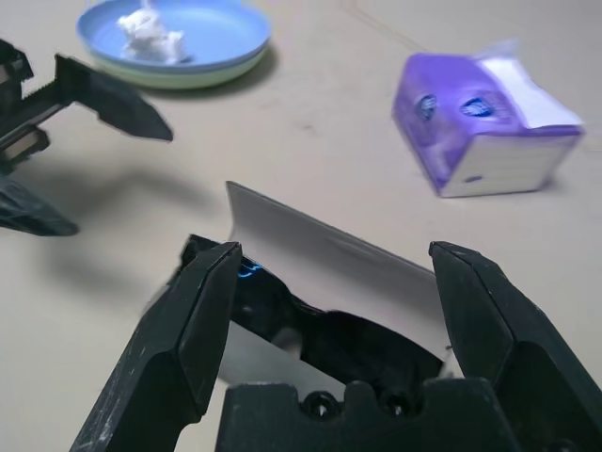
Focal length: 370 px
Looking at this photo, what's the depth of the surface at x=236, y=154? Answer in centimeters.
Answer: 30.6 cm
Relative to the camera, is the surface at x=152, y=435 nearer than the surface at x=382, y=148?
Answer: yes
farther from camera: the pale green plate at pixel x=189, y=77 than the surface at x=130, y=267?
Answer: yes
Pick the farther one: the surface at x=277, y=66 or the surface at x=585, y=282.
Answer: the surface at x=277, y=66
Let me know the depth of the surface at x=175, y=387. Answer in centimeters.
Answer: 7.8 cm
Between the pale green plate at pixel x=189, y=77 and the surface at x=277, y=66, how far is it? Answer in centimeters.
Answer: 11.9 cm
